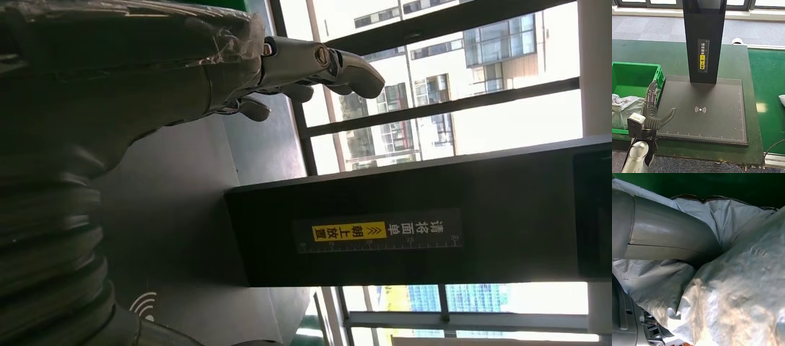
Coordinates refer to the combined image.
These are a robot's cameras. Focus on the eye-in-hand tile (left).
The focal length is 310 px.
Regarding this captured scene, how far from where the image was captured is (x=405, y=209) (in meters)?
0.36

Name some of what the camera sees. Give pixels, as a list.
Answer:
- column (404, 231)

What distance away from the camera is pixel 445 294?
2.29 m
